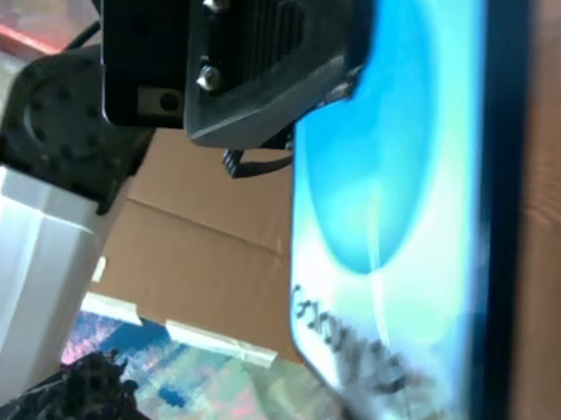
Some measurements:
As far as I can tell, the spot at pixel (237, 408) is 40.1 inches from the camera.
From where the picture was taken, the spot at pixel (132, 252) is about 37.1 inches away.
As far as I can tell, the spot at pixel (290, 58) is 3.7 inches from the camera.
The nearer to the camera, of the spot at pixel (191, 163) and the spot at pixel (428, 221), is the spot at pixel (428, 221).
Along the camera's viewing axis, the spot at pixel (394, 17) is 2.9 inches out.
In camera coordinates, the spot at pixel (51, 419) has a depth of 3.2 inches.
